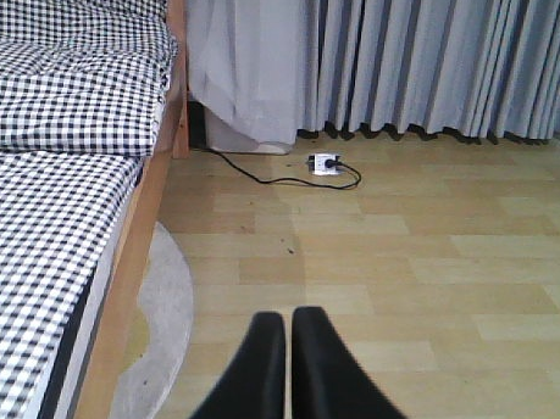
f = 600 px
1. Find the depth of the spot at pixel (6, 311). Give it in cm. Round it. Write numbers in words.
seventy-eight centimetres
2. Find the depth of the spot at pixel (460, 235). Give it in cm. Round it. Write numbers in words.
one hundred ninety-two centimetres
3. Find the depth of the spot at pixel (365, 65). Give it in cm. Round it. Write numbers in words.
two hundred thirty-four centimetres
4. Find the depth of the spot at pixel (27, 4). Give it in cm. Round it. Write numbers in words.
one hundred seventy-four centimetres
